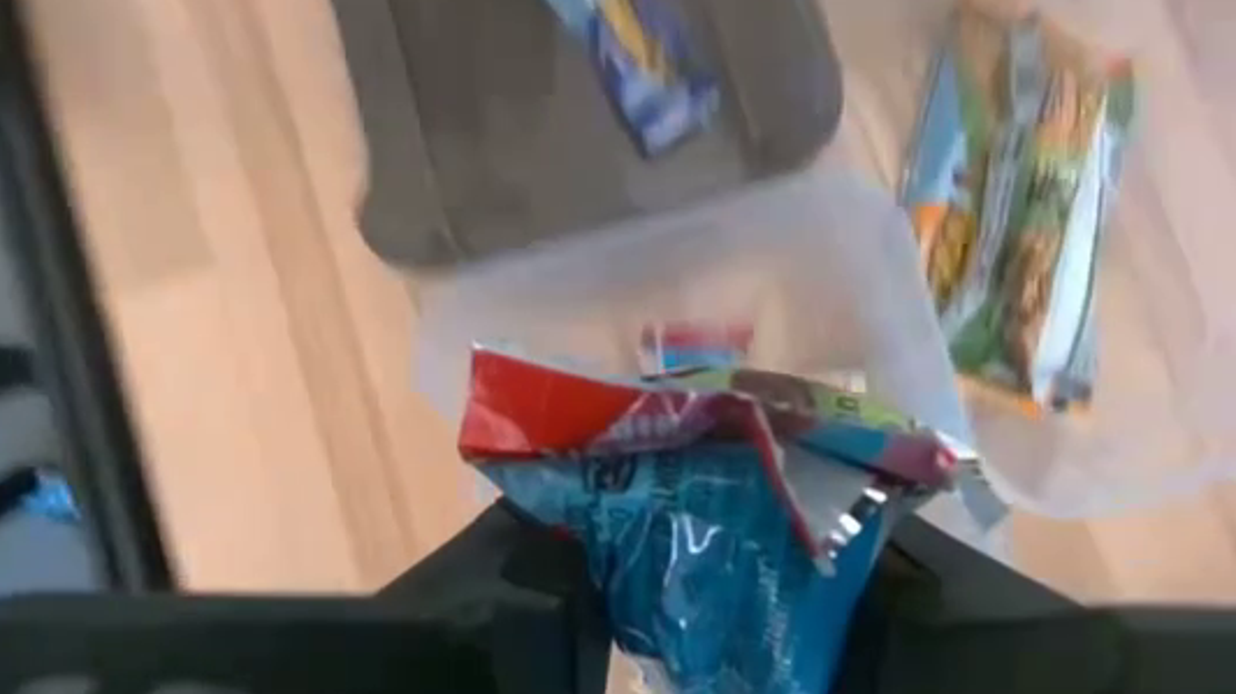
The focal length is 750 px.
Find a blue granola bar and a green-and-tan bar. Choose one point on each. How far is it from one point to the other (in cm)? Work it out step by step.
Blue granola bar: pixel (710, 548), depth ≈ 6.5 cm
Green-and-tan bar: pixel (1016, 193), depth ≈ 24.1 cm
Gap across the image ≈ 14.0 cm
Depth gap = 24.1 − 6.5 = 17.6 cm
Straight-line distance = √(gap across the image² + depth gap²) = √(14.0² + 17.6²) = 22.5 cm
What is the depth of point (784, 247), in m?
0.274
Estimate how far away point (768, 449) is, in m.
0.066
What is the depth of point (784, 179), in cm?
27.6
